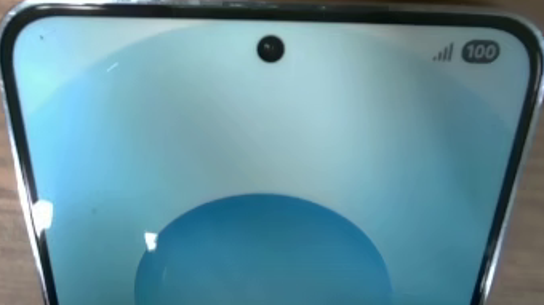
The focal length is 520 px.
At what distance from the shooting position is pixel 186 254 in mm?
78

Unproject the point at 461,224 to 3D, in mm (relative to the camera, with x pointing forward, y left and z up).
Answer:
(76, -28, -11)

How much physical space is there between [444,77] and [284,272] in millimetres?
37

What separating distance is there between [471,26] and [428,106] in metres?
0.011

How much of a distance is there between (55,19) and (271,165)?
0.033 m

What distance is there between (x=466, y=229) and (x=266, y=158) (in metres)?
0.031

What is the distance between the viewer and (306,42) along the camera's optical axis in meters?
0.065

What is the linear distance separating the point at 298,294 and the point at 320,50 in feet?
0.126

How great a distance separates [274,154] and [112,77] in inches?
0.92

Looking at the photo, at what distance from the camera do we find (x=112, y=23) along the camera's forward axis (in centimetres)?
6.4

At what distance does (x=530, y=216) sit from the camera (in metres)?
0.086

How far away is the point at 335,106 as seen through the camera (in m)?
0.068

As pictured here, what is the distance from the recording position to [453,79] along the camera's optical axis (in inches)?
2.63

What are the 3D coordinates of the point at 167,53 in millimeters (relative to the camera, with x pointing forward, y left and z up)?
(65, 13, 12)

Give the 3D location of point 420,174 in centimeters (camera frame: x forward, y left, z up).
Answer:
(7.3, -2.1, -0.3)

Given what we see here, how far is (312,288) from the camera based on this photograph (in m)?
0.080

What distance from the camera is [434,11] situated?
64 millimetres

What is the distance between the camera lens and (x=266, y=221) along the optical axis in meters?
0.076
